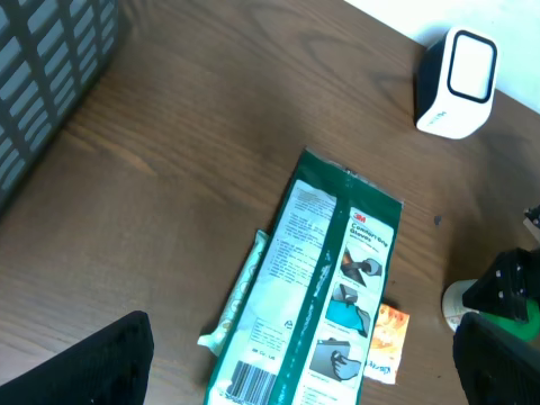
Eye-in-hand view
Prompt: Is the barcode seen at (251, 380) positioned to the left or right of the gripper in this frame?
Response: left

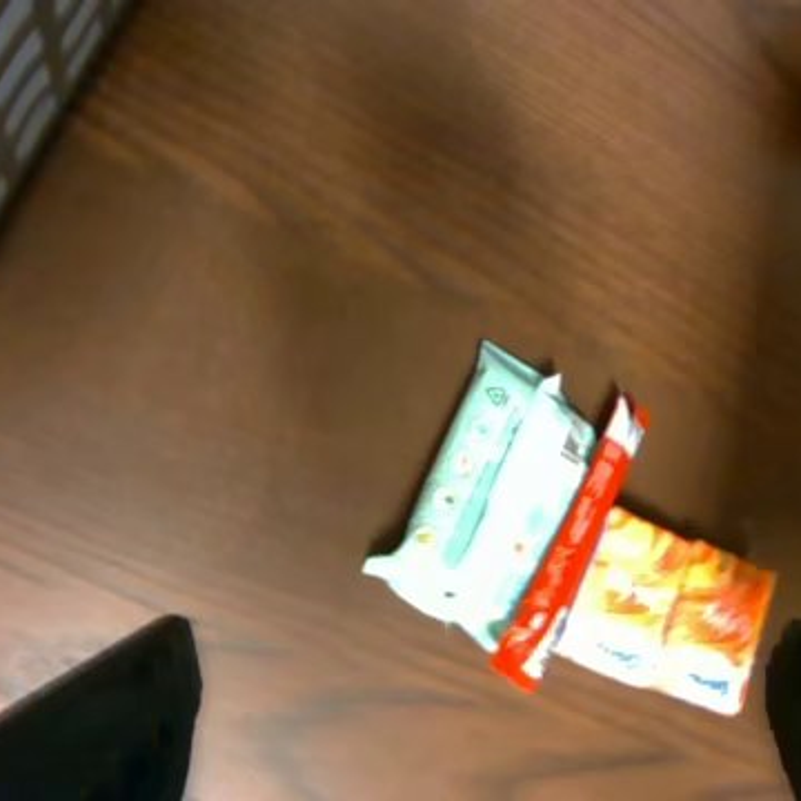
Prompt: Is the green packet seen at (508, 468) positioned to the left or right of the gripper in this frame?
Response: right

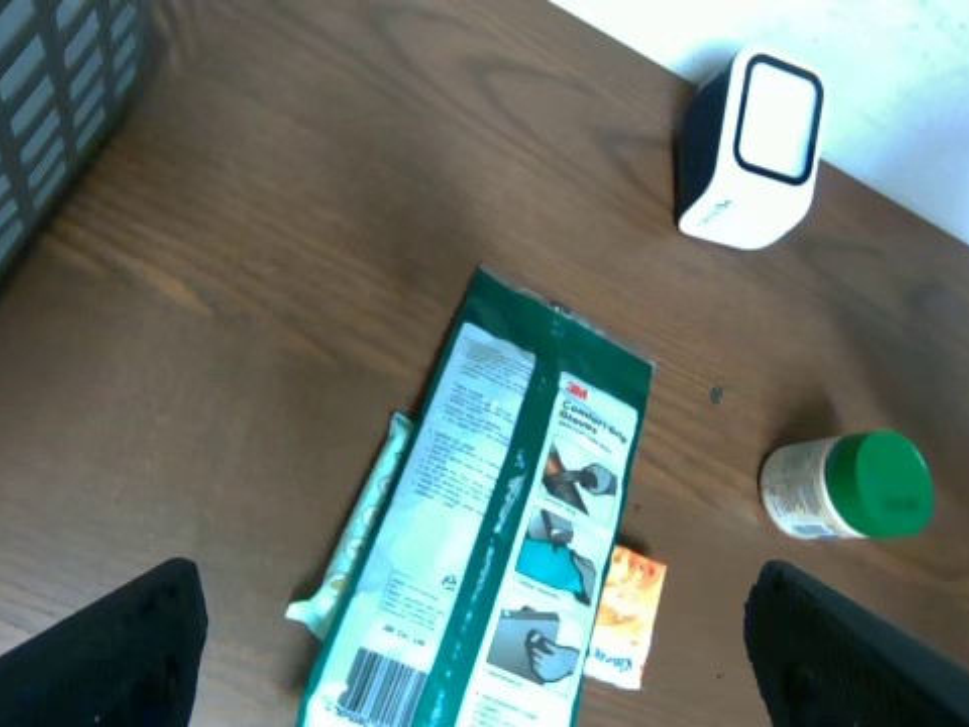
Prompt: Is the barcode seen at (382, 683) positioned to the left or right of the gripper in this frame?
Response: left

